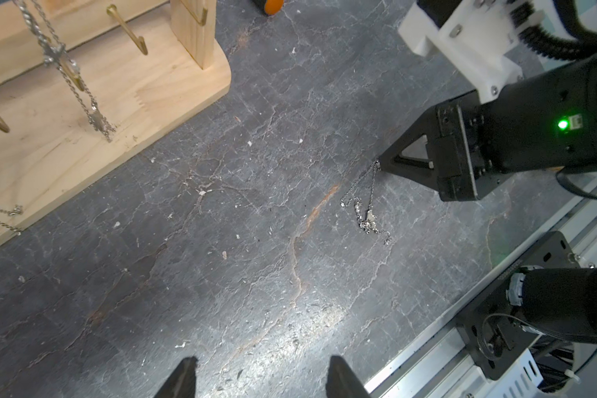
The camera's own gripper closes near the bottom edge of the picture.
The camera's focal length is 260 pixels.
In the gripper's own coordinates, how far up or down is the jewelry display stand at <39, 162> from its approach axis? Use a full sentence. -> The TCP, moving up or down in the gripper's frame to center on the jewelry display stand at <39, 162>, needs to go 4.1 cm up.
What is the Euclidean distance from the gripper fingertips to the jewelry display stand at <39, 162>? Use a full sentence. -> Measured from the fingertips, the jewelry display stand at <39, 162> is 21.2 cm away.
